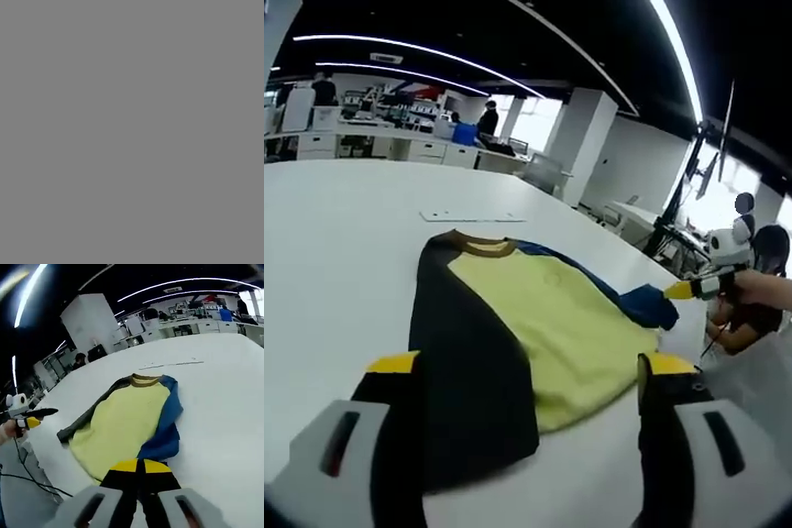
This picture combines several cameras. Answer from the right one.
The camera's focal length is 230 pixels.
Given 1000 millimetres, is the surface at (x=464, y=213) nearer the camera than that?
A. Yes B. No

A.

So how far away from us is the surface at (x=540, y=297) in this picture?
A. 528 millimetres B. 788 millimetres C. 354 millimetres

C.

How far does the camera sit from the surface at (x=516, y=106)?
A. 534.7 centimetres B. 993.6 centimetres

A.

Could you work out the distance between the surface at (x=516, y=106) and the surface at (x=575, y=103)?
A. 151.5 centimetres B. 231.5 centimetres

B.

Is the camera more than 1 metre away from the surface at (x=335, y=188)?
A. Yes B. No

B.

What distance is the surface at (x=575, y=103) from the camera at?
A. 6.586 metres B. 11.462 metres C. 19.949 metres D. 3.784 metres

D.

